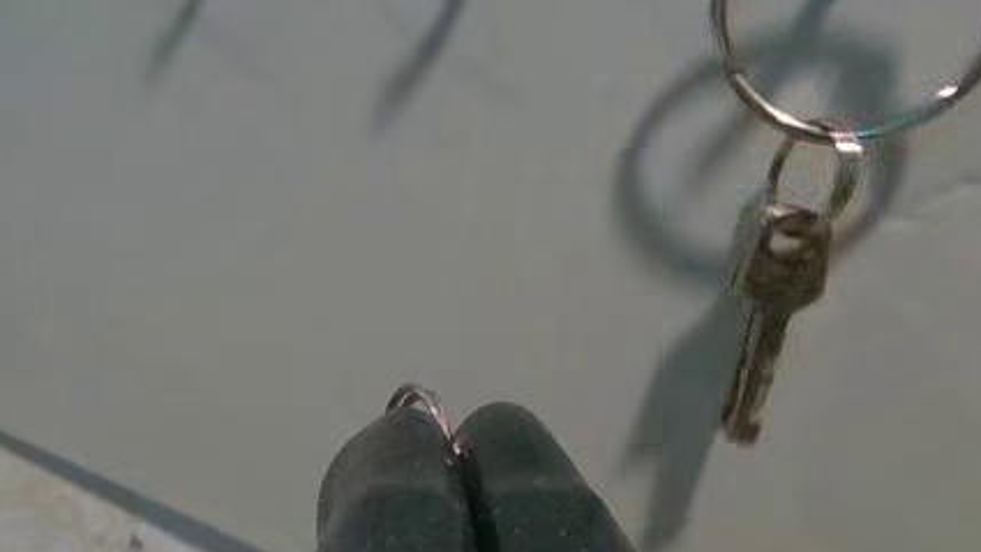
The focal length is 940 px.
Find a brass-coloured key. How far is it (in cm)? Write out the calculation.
Position in the image: (779, 278)
Endpoints: (723, 409), (810, 210)
Size in pixels = sqrt((810 - 723)^2 + (409 - 210)^2) = 217 px
True size: about 3.7 cm
Depth = focal length * true size / size in pixels = 940 * 3.7 / 217 = 16.0 cm
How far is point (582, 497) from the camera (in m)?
0.077
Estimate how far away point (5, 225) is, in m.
0.259
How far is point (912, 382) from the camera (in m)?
0.153
